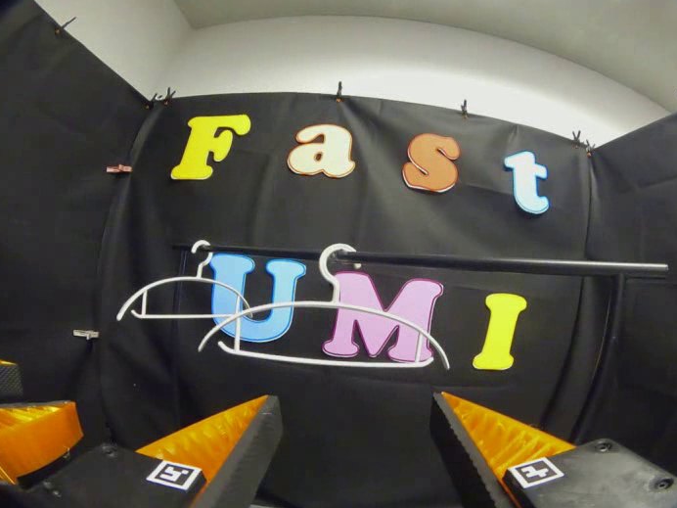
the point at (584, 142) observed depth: 103.9 cm.
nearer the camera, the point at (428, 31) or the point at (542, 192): The point at (542, 192).
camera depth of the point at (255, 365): 95.3 cm.
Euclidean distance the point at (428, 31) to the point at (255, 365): 221.9 cm.
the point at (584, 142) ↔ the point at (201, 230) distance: 168.4 cm.
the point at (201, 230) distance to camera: 100.5 cm.
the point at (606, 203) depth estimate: 91.3 cm.
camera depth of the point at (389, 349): 95.1 cm.
